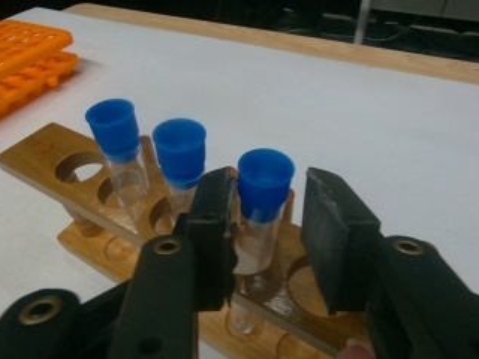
Question: Jaw opening for the blue cap at (110, 115)? Answer in cm.
Answer: 1.5 cm

Question: For this image, determine the depth of the blue cap at (110, 115). Answer in cm.
Answer: 11.5 cm

Question: Sanity check: how long is the blue cap at (110, 115) really? Answer in cm.
Answer: 2.3 cm

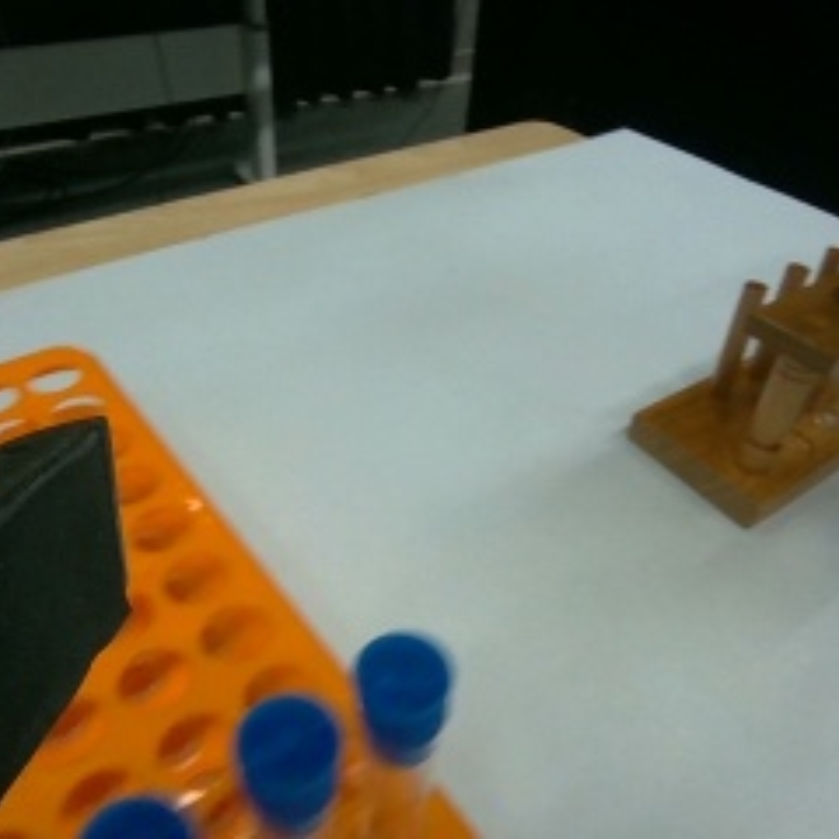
Question: For this image, determine the depth of the blue cap at (403, 672). Answer in cm.
Answer: 12.3 cm

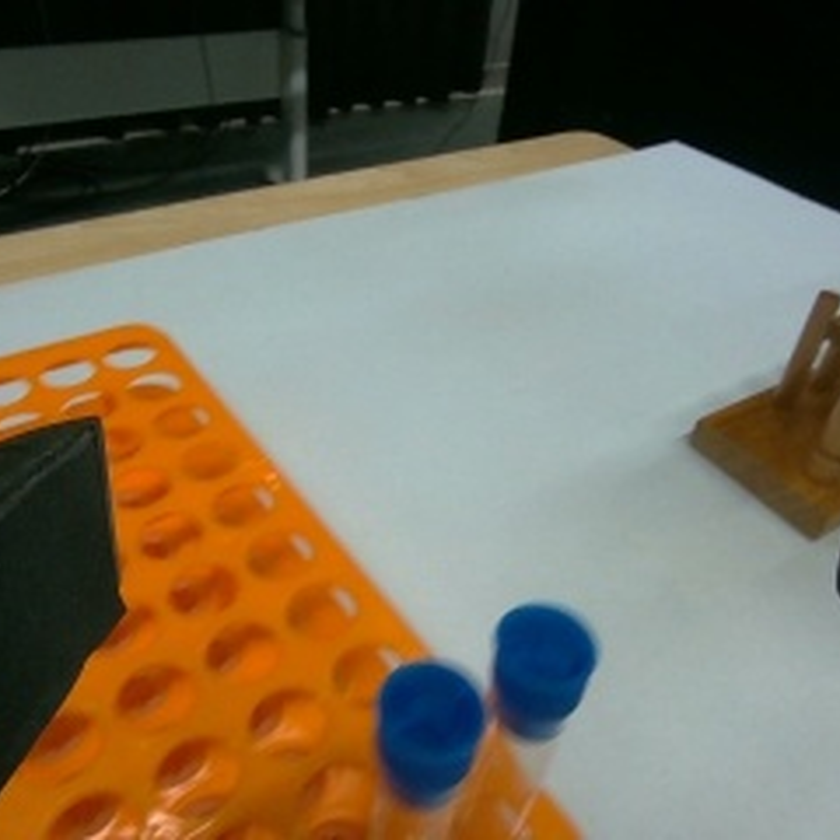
Question: For this image, determine the depth of the orange rack. Answer in cm.
Answer: 17.2 cm

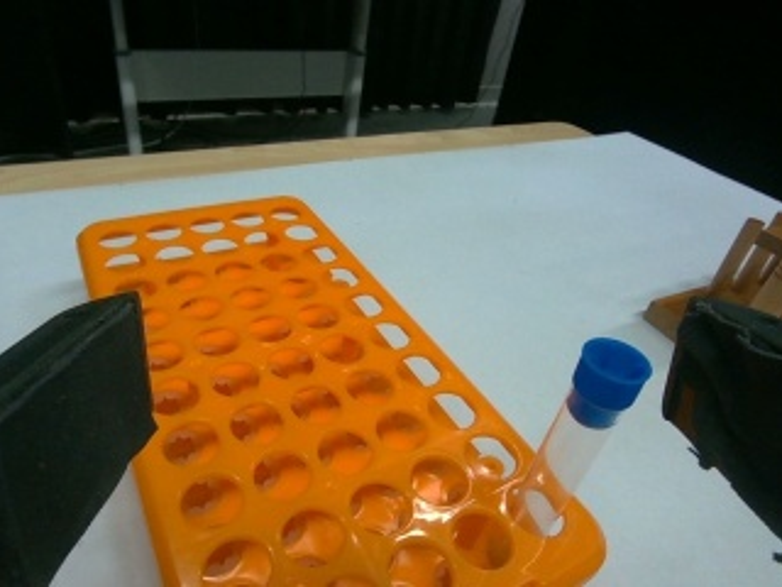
Question: For this image, determine the depth of the blue cap. Answer in cm.
Answer: 12.9 cm

